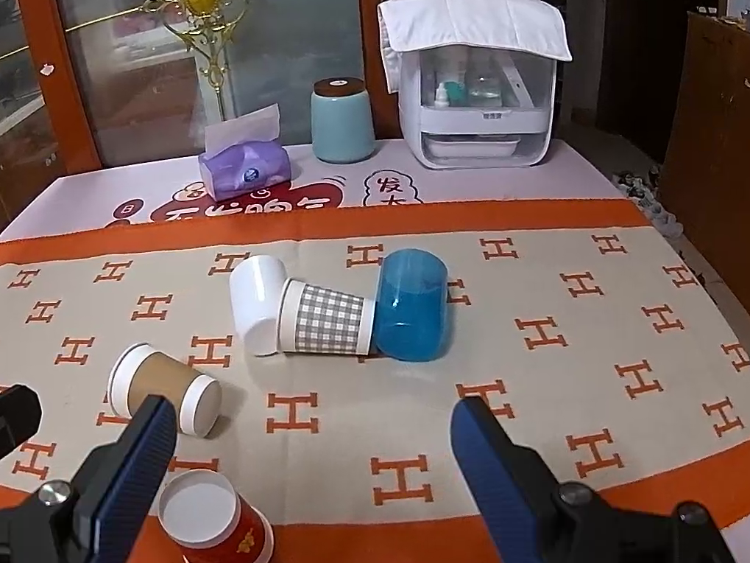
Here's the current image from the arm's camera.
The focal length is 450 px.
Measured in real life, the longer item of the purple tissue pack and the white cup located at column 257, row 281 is the purple tissue pack.
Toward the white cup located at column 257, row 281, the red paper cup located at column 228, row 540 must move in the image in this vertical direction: up.
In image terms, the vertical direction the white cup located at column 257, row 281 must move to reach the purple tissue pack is up.
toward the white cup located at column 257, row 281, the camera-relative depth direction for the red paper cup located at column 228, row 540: farther
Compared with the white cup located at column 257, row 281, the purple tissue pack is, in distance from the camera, farther.
